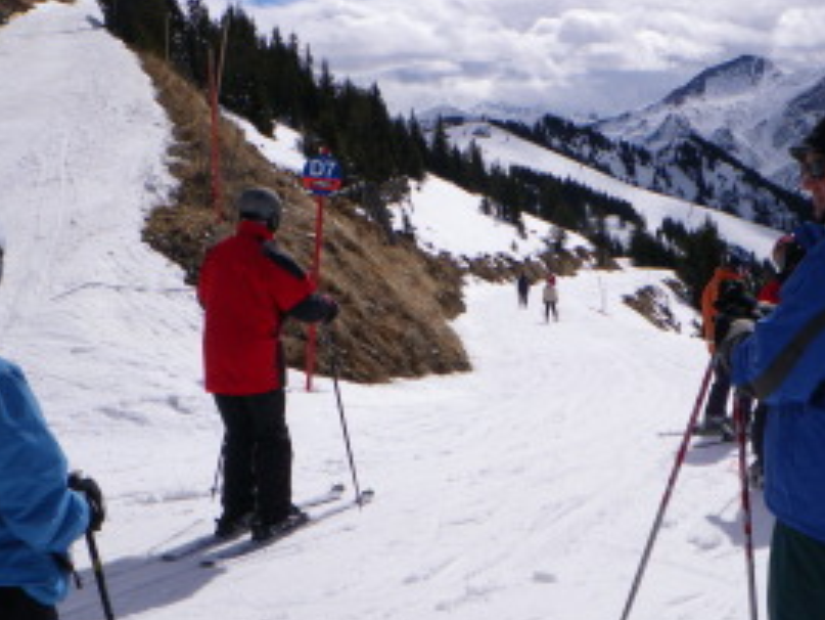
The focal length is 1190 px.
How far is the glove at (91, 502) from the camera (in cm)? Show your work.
Edge pixels: (76, 471), (100, 530)
True size ≈ 13.8 cm
Apparent size = √((100 - 76)² + (530 - 471)²) = 64 px
Distance = focal length × true size / apparent size = 1190 × 13.8 / 64 = 256.6 cm
